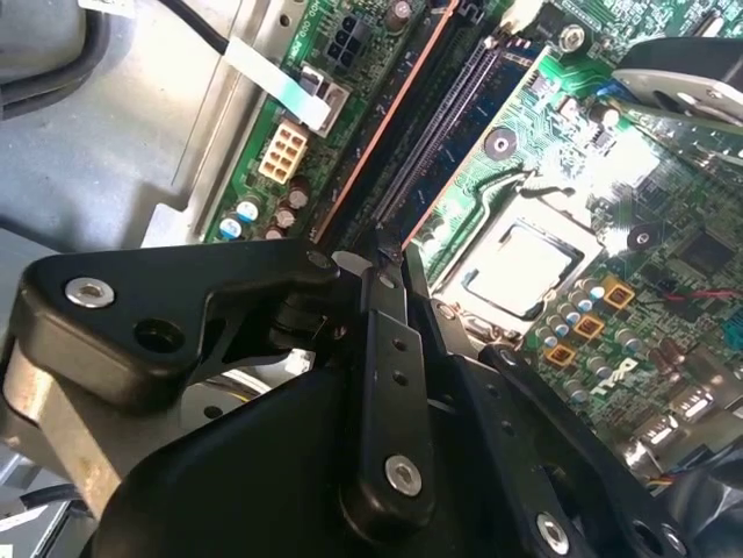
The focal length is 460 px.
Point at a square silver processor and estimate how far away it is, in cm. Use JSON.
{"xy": [532, 252], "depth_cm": 18.5}
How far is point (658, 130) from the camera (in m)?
0.14
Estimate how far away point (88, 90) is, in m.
0.17
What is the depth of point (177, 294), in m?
0.08
